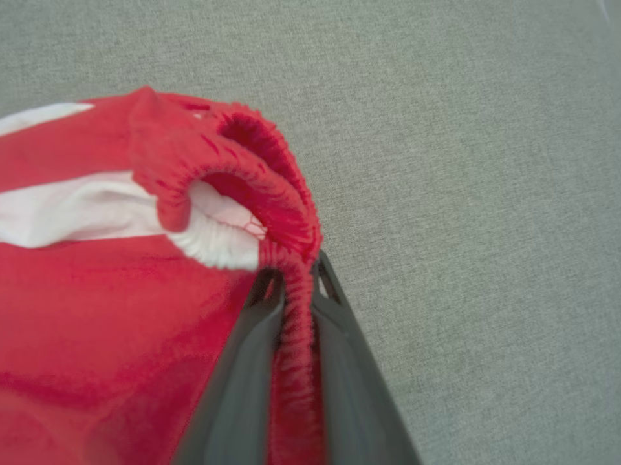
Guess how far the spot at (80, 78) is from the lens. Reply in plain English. Roughly 15 cm from the viewpoint.
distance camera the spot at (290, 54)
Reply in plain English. About 18 cm.
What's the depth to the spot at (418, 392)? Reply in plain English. Somewhere near 17 cm.
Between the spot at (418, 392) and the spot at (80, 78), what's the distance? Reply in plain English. Looks like 24 cm.
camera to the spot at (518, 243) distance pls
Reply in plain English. Roughly 19 cm from the viewpoint.
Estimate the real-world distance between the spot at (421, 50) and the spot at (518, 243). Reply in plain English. Roughly 13 cm in a straight line.
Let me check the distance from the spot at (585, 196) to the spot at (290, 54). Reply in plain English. 20 cm
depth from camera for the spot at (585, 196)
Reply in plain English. Roughly 21 cm.
